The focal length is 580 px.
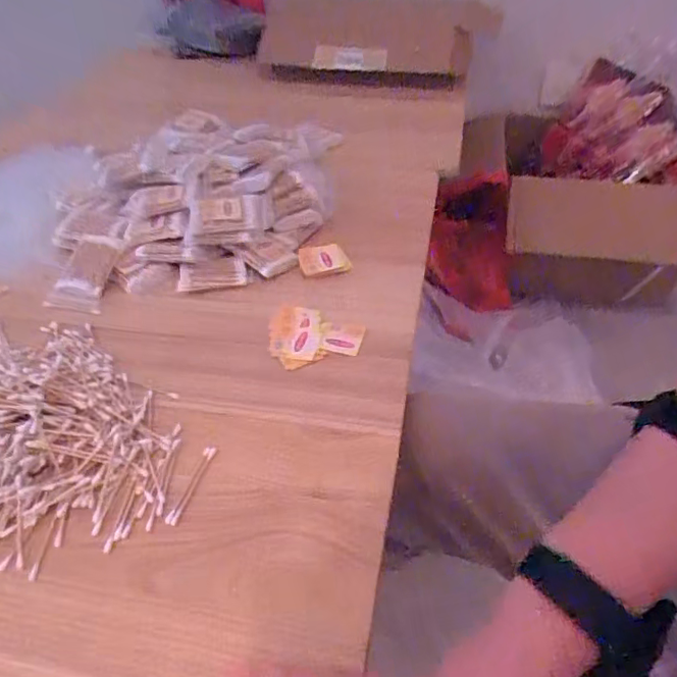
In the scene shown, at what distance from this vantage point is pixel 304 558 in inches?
16.13

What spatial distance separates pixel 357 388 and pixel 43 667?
0.306 meters

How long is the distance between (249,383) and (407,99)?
2.476ft

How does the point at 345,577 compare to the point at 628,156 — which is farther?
the point at 628,156

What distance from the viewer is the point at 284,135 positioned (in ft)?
2.638

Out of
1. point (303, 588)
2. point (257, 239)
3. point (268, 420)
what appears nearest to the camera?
point (303, 588)

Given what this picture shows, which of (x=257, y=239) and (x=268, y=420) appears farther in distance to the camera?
(x=257, y=239)

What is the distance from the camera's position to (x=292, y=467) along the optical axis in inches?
18.32

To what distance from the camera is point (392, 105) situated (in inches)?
42.48

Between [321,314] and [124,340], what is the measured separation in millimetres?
202

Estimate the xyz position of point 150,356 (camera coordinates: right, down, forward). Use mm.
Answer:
(-186, 18, 573)

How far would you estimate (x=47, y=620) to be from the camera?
0.385m

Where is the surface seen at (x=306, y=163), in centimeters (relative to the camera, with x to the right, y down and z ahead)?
(-4.2, -23.0, 76.1)

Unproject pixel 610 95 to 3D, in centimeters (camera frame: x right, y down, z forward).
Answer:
(59.6, -53.3, 126.9)

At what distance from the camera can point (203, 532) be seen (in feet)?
1.404

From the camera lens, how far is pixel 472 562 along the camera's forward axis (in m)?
0.472

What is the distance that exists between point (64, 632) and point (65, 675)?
0.028 m

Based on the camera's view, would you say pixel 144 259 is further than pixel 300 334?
Yes

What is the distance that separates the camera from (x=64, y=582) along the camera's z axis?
403 millimetres

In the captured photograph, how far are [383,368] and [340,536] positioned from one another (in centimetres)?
17.3

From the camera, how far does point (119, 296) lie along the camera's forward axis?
638mm

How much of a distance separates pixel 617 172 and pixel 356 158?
60.6 centimetres

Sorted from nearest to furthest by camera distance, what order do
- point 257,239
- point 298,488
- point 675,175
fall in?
point 298,488
point 257,239
point 675,175
